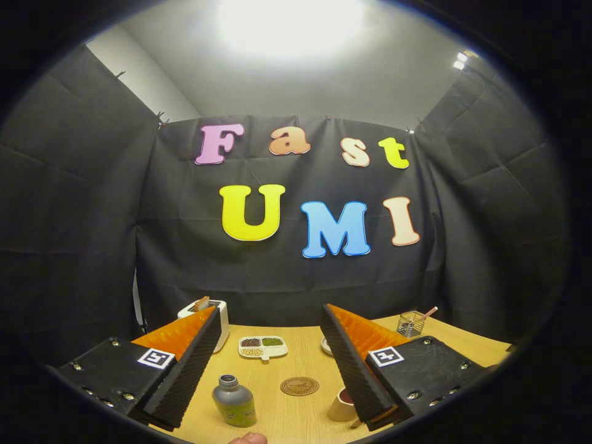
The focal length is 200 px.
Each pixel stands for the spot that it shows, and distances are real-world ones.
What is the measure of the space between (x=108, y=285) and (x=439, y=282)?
1620 mm

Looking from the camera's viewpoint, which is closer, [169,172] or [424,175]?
[169,172]

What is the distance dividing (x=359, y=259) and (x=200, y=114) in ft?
8.347

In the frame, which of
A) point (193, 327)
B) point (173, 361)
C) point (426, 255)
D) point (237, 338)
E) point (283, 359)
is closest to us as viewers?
point (173, 361)

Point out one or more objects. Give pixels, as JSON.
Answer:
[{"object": "yellow-green label", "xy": [241, 415]}, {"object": "pale wooden table", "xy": [303, 413]}, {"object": "round brown coaster", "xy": [300, 386]}]

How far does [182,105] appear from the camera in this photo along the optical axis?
5.281 ft

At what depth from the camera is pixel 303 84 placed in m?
1.644

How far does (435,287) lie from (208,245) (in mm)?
1197

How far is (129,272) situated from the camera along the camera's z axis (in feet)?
2.181

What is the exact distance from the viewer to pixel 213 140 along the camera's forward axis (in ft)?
3.170

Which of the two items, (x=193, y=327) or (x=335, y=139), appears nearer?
(x=193, y=327)

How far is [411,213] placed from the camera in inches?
38.76

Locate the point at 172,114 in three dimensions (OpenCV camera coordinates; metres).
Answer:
(-1.172, -1.264, 1.460)

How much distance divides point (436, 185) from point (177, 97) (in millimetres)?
2505

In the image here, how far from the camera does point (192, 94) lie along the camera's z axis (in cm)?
168.2

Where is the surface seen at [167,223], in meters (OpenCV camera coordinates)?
(-0.600, 0.003, 0.813)

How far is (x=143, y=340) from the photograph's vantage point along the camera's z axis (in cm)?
6.9

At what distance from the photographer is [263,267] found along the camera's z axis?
0.828 metres
